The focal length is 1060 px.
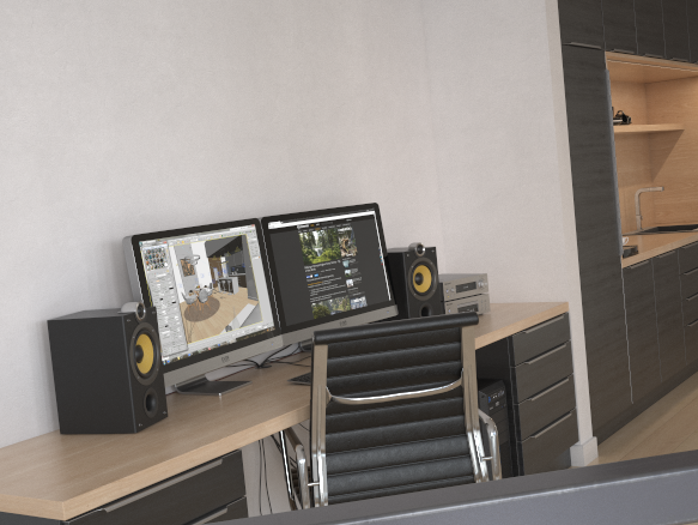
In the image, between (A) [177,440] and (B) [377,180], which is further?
(B) [377,180]

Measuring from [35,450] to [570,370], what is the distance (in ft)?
8.86

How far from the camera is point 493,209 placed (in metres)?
4.94

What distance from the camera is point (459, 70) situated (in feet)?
16.2

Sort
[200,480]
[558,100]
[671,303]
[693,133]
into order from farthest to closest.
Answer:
1. [693,133]
2. [671,303]
3. [558,100]
4. [200,480]

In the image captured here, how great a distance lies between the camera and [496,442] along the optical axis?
3.04 metres

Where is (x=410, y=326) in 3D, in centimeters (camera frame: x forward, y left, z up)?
(286, -16, -17)

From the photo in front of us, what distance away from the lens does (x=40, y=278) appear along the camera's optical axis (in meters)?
3.00

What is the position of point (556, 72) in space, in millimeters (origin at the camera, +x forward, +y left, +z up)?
(4774, -919, 844)

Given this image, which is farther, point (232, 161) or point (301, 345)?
point (301, 345)

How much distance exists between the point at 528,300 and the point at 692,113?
3467 millimetres

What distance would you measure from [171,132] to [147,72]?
21 centimetres

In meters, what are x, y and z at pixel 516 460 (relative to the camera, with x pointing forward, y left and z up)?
(4.33, -0.68, -0.80)

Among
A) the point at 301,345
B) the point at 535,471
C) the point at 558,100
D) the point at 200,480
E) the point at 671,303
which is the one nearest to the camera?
the point at 200,480

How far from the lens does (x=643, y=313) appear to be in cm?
569

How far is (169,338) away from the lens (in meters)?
3.18

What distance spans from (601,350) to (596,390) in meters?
0.20

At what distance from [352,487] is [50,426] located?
0.88m

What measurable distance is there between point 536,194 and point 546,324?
63 centimetres

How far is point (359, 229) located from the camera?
13.7 ft

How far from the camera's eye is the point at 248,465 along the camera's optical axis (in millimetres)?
3769

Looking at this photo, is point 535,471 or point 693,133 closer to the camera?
point 535,471

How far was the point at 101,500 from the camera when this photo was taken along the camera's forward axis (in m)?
2.36
